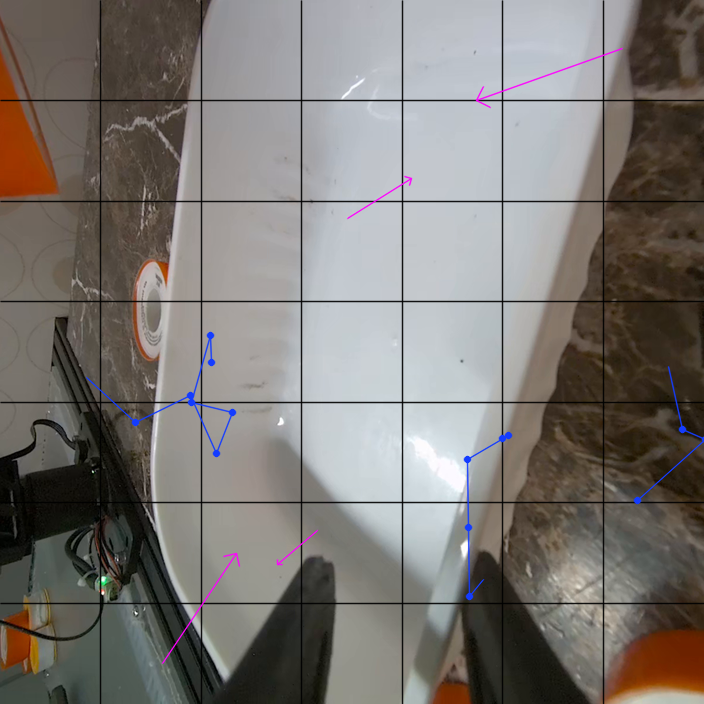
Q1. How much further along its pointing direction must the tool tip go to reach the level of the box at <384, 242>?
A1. Approx. 11.0 cm.

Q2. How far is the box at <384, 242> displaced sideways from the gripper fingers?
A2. Left by 0.6 cm.

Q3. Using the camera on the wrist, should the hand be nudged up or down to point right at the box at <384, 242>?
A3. Up.

